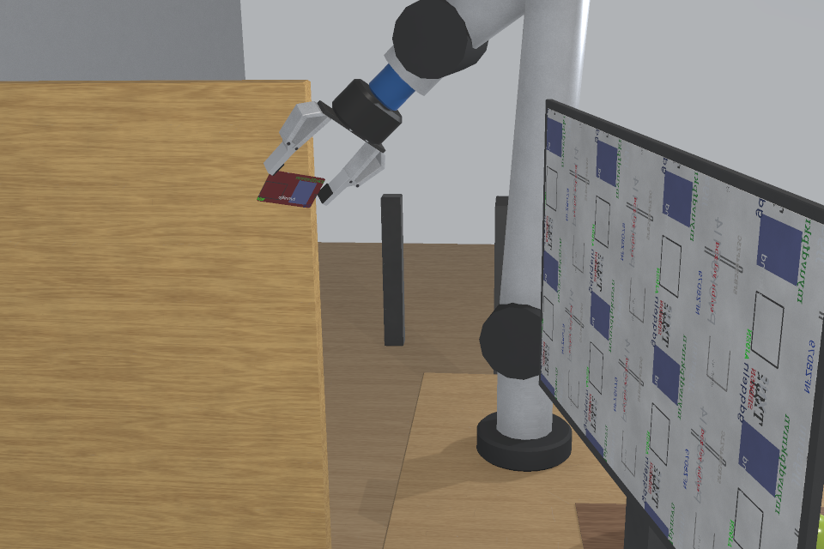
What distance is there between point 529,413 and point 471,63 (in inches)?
18.40

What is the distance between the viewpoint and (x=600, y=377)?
3.348 ft

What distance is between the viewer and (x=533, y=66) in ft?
3.902

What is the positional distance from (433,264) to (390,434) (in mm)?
2010

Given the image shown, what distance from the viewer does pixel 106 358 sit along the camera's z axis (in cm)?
194.8

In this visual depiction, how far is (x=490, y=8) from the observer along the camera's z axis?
1209 mm

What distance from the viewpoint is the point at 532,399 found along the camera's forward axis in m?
1.317

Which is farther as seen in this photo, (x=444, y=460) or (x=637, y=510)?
(x=444, y=460)

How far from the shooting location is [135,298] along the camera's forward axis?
190.3cm

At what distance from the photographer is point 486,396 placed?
61.06 inches

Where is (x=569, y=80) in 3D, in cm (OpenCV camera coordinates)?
(18.7, -23.1, 118.9)

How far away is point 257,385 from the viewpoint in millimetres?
1932

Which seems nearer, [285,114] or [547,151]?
[547,151]

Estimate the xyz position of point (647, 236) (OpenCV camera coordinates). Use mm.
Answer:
(207, -34, 880)

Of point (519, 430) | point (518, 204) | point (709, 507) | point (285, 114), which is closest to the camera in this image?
point (709, 507)

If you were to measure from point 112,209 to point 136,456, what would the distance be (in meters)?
0.509

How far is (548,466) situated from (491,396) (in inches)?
9.64
